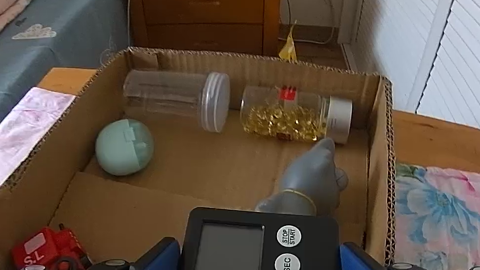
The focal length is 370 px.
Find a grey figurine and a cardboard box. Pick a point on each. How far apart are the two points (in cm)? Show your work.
Grey figurine: pixel (312, 179), depth ≈ 23.5 cm
Cardboard box: pixel (382, 139), depth ≈ 26.2 cm
Offset across the image ≈ 6.3 cm
Depth offset = 26.2 - 23.5 = 2.7 cm
Distance = √(offset across the image² + depth offset²) = √(6.3² + 2.7²) = 6.9 cm
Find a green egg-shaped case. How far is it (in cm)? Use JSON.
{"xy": [124, 149], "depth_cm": 28.8}
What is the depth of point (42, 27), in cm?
72.8
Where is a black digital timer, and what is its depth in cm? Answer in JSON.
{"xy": [258, 268], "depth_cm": 11.5}
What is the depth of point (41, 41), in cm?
68.3
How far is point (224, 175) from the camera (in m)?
0.300
